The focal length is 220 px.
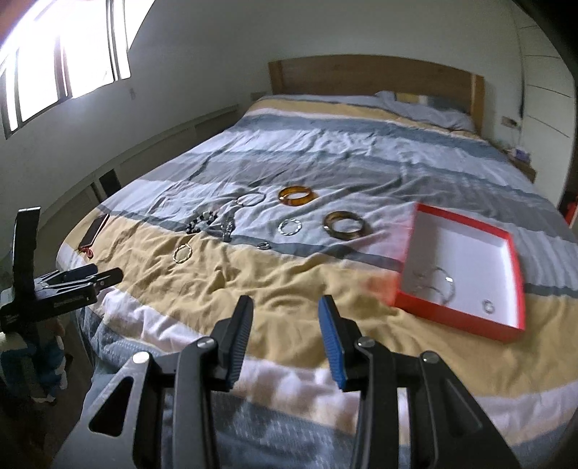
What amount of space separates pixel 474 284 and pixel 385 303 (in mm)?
161

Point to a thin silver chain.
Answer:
(435, 284)

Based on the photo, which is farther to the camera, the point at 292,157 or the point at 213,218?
the point at 292,157

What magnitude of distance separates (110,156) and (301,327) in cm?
149.4

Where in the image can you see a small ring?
(487, 306)

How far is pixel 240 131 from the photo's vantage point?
1.075 metres

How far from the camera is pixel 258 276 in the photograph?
0.311 metres

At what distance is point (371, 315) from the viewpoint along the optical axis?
0.803ft

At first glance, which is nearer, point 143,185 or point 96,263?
point 96,263

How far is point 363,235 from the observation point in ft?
1.151

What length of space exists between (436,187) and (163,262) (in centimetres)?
63.0

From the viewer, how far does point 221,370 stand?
65 mm

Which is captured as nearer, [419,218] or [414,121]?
[419,218]

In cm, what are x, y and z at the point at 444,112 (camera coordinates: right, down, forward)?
(110.3, -91.1, 104.6)

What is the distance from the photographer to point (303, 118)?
1.176 meters

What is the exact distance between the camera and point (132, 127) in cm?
106.4

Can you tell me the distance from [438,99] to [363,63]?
644 millimetres

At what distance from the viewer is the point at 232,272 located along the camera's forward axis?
320mm

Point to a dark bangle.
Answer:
(343, 225)

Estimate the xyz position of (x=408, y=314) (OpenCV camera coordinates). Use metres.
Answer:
(0.151, 0.089, 0.233)
